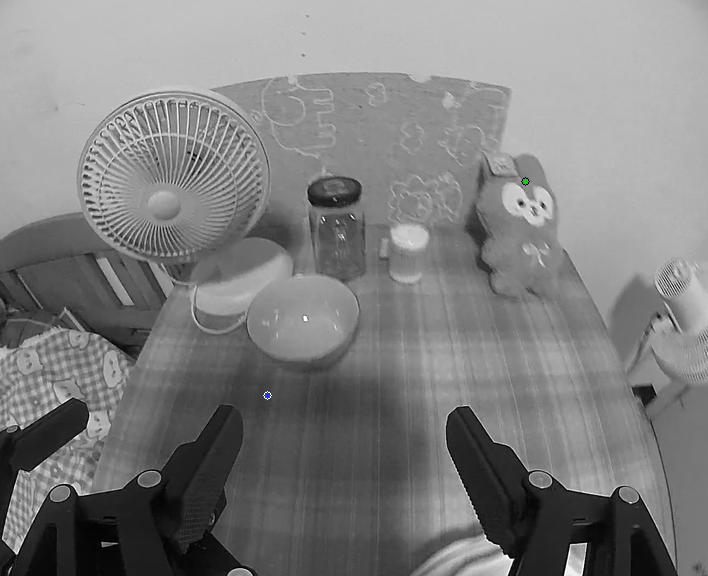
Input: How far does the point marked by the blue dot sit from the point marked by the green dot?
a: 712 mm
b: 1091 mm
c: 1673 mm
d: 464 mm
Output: d: 464 mm
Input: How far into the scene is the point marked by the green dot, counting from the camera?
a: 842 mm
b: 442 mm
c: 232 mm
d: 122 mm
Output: b: 442 mm
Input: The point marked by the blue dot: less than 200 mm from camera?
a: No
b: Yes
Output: a: No
